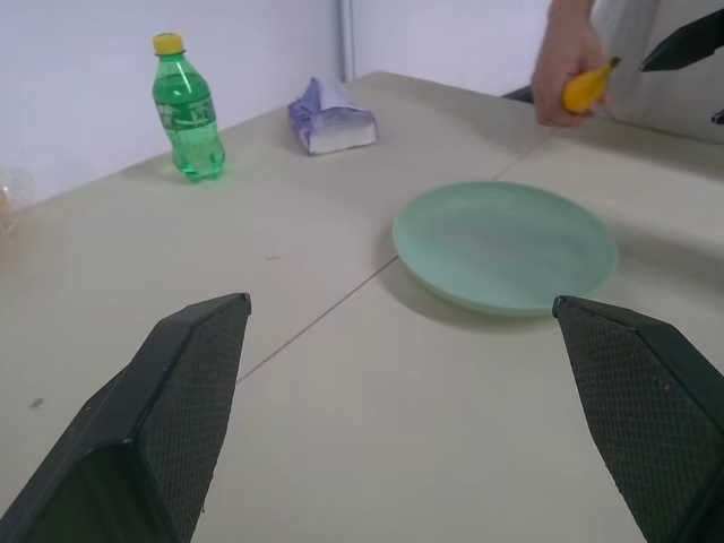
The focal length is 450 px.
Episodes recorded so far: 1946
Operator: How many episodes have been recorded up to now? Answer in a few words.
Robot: 1946 episodes
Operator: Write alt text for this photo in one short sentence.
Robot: A green plate, a green bottle and a crumpled purple and white packet sit on a pale table while a person's hand holds something yellow.
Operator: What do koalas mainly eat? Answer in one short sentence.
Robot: Koalas mainly eat eucalyptus leaves.
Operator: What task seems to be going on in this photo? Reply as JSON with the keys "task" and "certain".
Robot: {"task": "setting up or moving objects on a table", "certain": false}
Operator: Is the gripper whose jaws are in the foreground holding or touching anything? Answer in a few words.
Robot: No, its jaws are empty.
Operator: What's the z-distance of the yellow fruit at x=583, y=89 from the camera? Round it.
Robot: 47 centimetres
